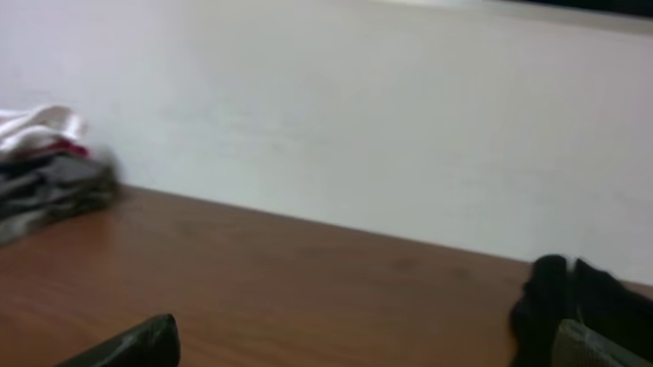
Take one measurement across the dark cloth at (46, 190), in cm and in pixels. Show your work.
True span ≈ 9.0 cm
Opposite edges: (34, 156), (57, 220)
Apparent span = √((57 - 34)² + (220 - 156)²) = 68 px
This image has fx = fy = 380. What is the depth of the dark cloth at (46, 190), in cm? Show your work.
Distance = focal length · true span / apparent span = 380 · 9.0 / 68 = 50.3 cm
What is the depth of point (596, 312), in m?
0.486
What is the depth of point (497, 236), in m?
0.622
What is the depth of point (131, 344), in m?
0.077
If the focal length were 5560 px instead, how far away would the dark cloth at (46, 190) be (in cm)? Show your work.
Distance = focal length · true span / apparent span = 5560 · 9.0 / 68 = 735.9 cm
